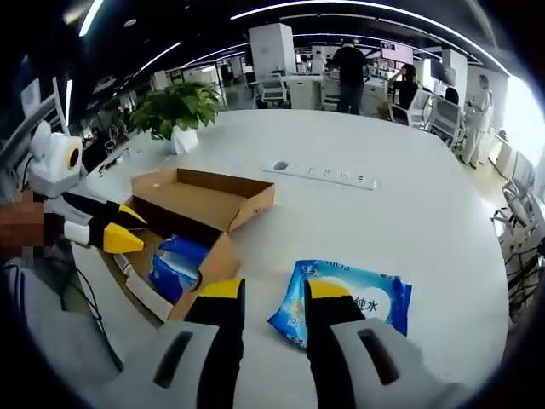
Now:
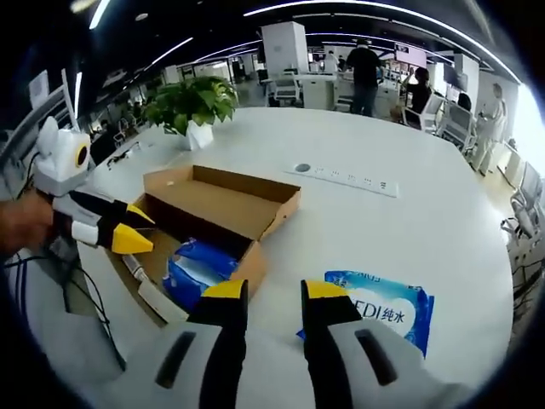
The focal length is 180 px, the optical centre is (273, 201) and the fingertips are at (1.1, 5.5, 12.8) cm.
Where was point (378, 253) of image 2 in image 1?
[352, 243]
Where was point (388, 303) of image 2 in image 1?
[359, 292]
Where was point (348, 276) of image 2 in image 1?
[316, 265]
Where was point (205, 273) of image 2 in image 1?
[183, 264]
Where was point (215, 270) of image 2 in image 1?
[192, 261]
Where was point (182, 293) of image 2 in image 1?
[164, 283]
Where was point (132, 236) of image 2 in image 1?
[123, 235]
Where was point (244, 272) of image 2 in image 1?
[214, 260]
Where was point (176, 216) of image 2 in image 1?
[162, 215]
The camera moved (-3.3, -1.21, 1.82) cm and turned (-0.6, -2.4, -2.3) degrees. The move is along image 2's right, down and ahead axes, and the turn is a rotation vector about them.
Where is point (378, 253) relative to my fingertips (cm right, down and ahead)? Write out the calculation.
Match in image 1: (352, 243)
Lens distortion: too large to triangulate
Depth by eye ~ 25.7 cm
Right of the camera ~ 17.8 cm
Down from the camera ~ 8.8 cm
From the fingertips = (right, down, depth) - fingertips = (17.8, 8.8, 25.7) - (1.1, 5.5, 12.8) = (16.7, 3.3, 12.9) cm
If I closed now, would that point be between the fingertips? no
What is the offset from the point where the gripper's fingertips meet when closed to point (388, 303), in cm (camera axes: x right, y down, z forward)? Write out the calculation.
Match in image 1: (359, 292)
Lens distortion: too large to triangulate
Depth by eye ~ 16.2 cm
Right of the camera ~ 14.4 cm
Down from the camera ~ 12.8 cm
From the fingertips = (right, down, depth) - fingertips = (14.4, 12.8, 16.2) - (1.1, 5.5, 12.8) = (13.3, 7.3, 3.4) cm
If I closed now, would that point be between the fingertips? no
